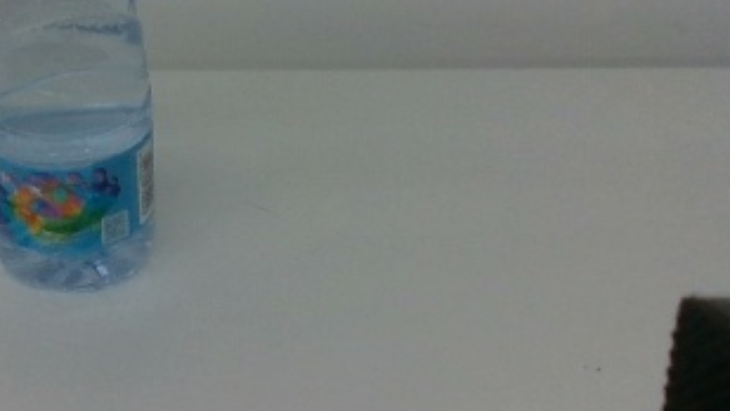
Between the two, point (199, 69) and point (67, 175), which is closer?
point (67, 175)

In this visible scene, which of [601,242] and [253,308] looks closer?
[253,308]

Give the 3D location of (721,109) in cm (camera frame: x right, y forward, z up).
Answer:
(18.8, 60.6, 5.2)

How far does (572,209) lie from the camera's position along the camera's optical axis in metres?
0.507

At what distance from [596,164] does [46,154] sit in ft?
0.951

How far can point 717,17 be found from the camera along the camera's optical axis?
2.207ft

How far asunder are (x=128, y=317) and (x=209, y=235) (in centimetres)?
6.5

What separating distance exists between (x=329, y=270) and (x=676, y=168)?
0.642 ft

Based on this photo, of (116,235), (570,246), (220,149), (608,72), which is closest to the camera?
(116,235)

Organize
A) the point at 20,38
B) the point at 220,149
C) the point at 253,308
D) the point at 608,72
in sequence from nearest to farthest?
the point at 20,38, the point at 253,308, the point at 220,149, the point at 608,72

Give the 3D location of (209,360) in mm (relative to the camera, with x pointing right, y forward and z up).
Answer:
(-57, 393, -57)

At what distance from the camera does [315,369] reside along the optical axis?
15.61 inches

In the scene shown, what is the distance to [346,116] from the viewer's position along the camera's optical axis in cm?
56.5

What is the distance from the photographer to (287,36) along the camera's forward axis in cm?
63.6

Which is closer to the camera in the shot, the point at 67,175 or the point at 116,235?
the point at 67,175

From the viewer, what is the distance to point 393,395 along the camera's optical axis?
389mm

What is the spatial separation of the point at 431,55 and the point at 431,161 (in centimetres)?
14.5

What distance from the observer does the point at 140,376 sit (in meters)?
0.381

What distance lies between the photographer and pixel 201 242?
0.455 metres

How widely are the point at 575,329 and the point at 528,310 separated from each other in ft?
0.061

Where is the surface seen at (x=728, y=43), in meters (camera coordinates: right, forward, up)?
(0.217, 0.685, 0.099)

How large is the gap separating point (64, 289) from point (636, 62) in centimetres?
41.9

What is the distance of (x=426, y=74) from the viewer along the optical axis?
616 millimetres
